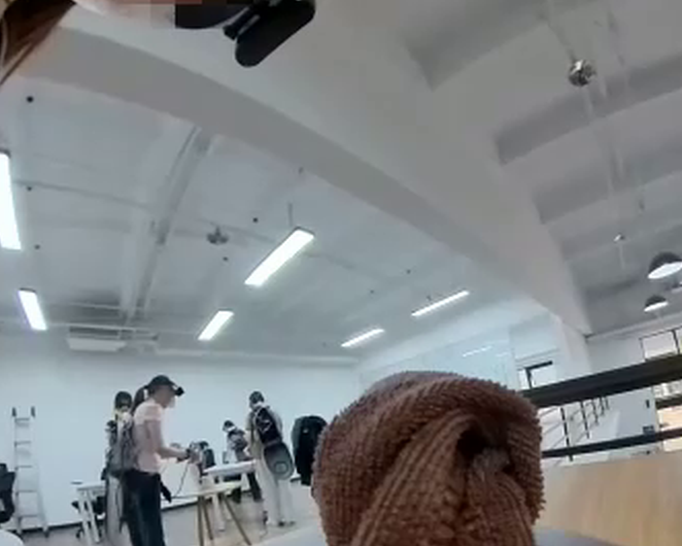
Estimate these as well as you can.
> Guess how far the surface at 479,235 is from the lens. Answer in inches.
92.4 in.
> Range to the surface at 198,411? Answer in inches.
251.0 in.
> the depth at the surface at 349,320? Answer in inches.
290.8 in.
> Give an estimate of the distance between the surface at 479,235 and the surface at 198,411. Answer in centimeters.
661.4 cm.
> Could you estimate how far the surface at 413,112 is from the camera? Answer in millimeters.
2309 mm.
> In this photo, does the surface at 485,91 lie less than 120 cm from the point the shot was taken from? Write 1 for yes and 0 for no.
0
